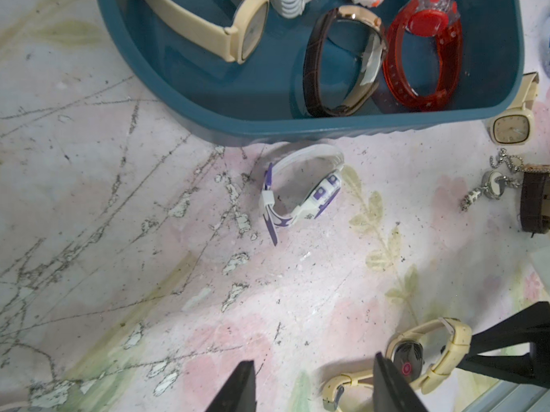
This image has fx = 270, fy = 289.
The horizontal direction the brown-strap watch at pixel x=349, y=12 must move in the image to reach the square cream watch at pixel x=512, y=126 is right.
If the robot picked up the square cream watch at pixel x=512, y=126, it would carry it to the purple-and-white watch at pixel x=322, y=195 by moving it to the left in the frame.
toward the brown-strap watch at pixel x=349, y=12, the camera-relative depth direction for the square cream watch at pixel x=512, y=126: closer
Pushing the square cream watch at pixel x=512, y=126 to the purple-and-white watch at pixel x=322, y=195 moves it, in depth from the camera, closer
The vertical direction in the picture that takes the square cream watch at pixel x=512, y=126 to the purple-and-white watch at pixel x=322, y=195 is down.
